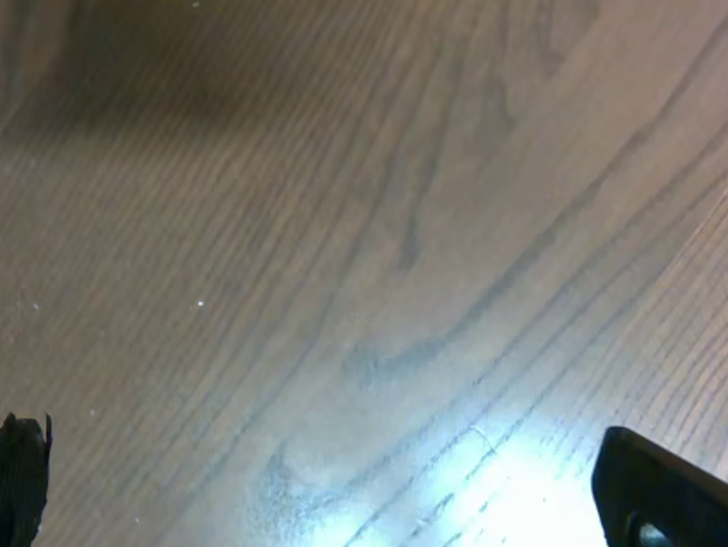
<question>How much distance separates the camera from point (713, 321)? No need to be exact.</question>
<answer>276 millimetres.</answer>
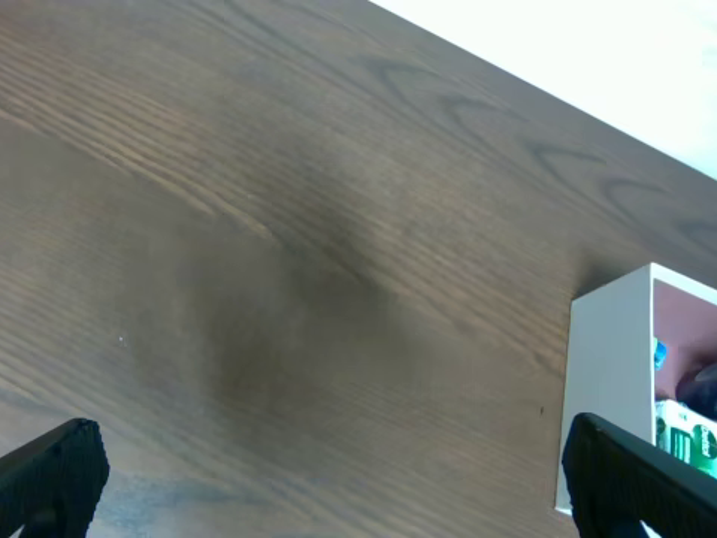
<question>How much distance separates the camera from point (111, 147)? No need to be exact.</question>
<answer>390 millimetres.</answer>
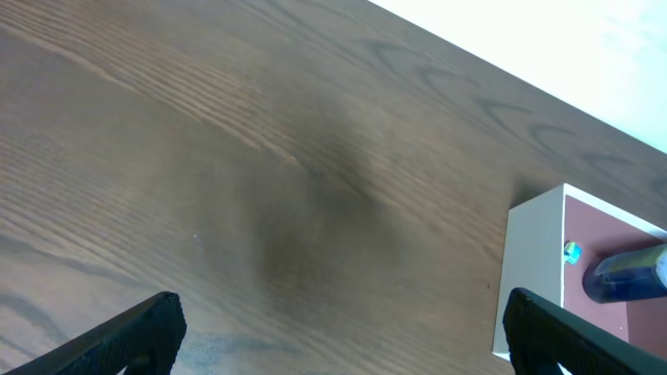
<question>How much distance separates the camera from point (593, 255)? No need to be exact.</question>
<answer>459 millimetres.</answer>
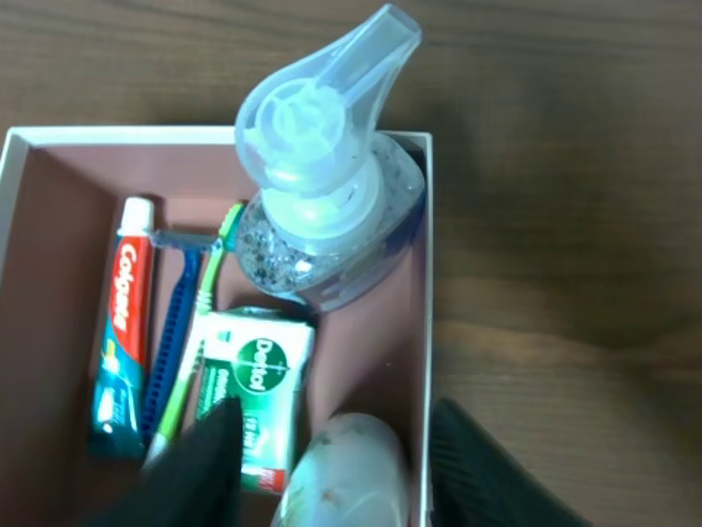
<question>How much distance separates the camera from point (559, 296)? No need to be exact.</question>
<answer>271 millimetres.</answer>
